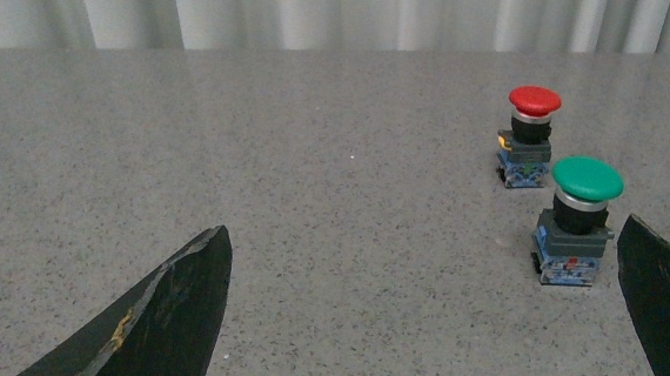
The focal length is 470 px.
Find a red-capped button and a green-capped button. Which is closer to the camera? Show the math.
Red-capped button: pixel (534, 101), depth ≈ 34.4 cm
Green-capped button: pixel (583, 178), depth ≈ 26.2 cm
Depths: 26.2 < 34.4
Answer: green-capped button
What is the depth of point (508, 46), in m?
0.660
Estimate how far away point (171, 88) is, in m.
0.537
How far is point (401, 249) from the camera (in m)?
0.314
